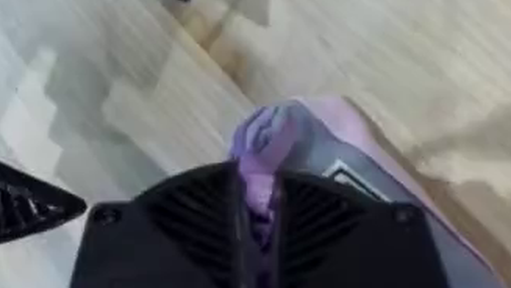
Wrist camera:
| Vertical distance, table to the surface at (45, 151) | 0 centimetres |
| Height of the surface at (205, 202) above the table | 15 centimetres |
